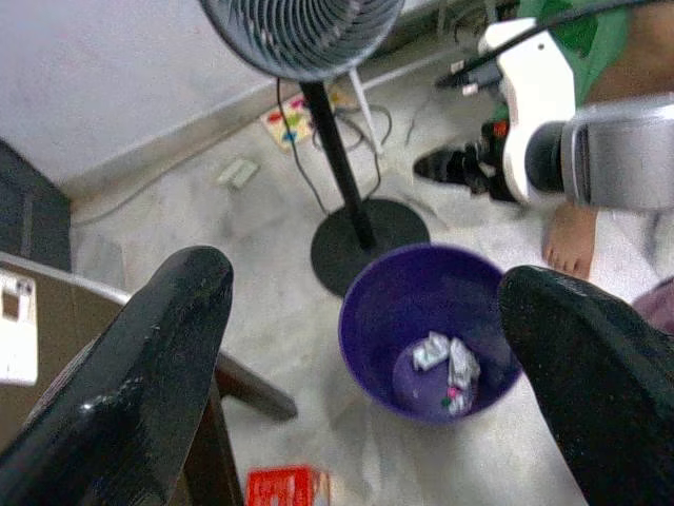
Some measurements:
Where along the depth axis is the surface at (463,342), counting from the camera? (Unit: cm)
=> 85.2 centimetres
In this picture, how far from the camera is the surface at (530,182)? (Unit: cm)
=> 28.4 centimetres
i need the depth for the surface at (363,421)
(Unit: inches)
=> 33.4 inches
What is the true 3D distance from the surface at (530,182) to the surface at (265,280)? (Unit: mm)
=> 834 millimetres
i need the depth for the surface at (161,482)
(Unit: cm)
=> 6.9 centimetres
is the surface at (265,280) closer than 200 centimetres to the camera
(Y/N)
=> Y
